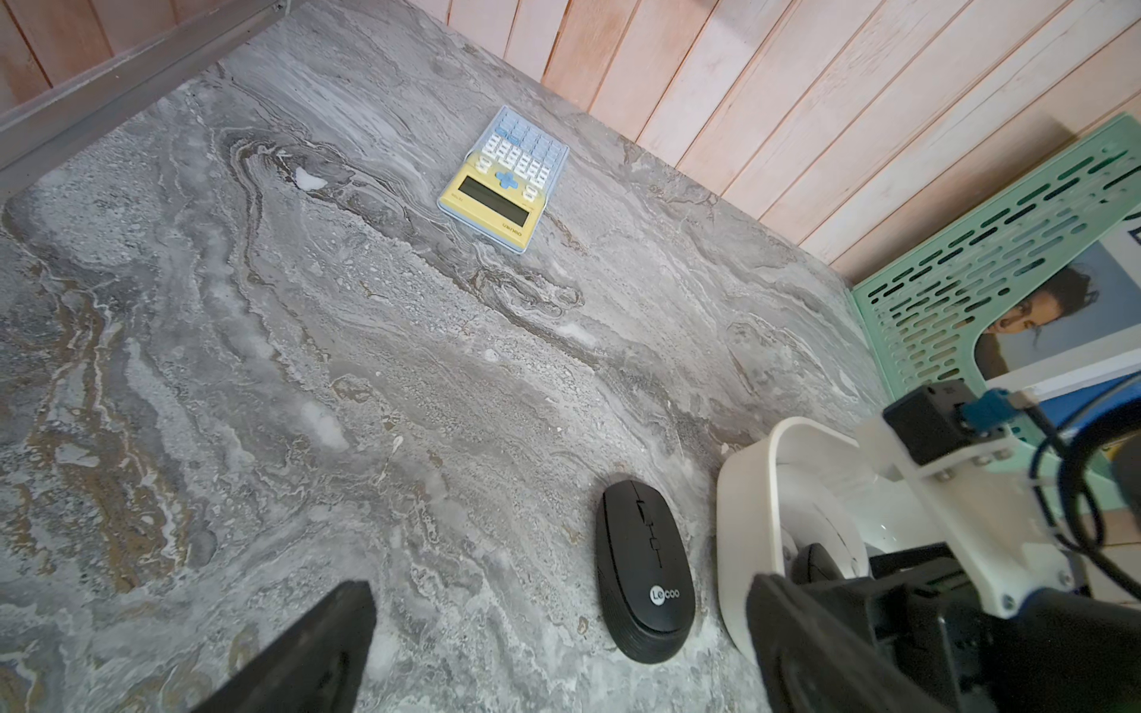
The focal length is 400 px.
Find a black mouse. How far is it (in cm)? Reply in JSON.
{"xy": [639, 553], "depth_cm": 23.9}
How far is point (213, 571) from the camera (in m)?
0.179
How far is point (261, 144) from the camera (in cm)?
28.8
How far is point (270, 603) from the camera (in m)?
0.182
